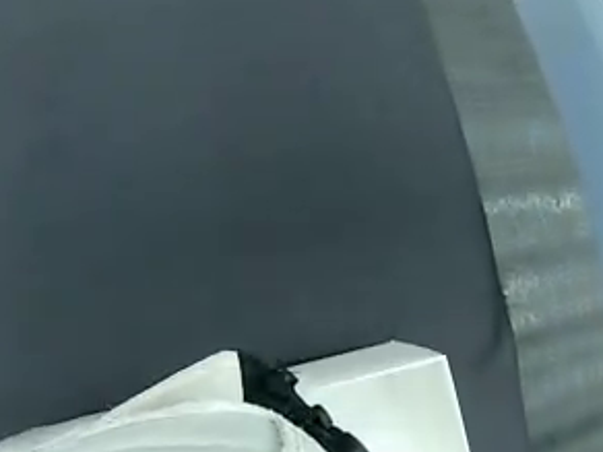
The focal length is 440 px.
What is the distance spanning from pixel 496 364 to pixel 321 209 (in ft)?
0.710

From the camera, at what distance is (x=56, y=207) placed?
39.3 centimetres

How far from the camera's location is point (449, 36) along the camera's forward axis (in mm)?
434

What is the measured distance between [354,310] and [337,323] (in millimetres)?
18

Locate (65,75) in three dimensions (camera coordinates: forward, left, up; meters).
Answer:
(0.426, 0.270, 0.186)

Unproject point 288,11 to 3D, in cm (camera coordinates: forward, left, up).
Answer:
(43.8, 2.3, 23.7)

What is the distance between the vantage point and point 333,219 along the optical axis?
0.388 meters

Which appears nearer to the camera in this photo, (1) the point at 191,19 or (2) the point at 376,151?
(2) the point at 376,151

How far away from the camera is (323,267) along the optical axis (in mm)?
378

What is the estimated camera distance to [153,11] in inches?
17.39

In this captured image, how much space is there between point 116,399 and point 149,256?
13.3 centimetres

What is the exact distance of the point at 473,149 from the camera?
40.3 centimetres

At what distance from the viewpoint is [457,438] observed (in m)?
0.214

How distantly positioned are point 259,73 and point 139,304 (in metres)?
0.246

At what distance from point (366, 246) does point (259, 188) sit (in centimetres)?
10.9

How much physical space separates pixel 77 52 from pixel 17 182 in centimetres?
15.8

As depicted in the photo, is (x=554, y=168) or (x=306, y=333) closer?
(x=306, y=333)

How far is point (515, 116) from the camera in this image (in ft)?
1.359

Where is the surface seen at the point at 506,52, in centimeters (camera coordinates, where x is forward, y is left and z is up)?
(43.3, -21.9, 21.1)

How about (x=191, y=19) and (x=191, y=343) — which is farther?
(x=191, y=19)

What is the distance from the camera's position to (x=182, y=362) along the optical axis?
0.362 metres
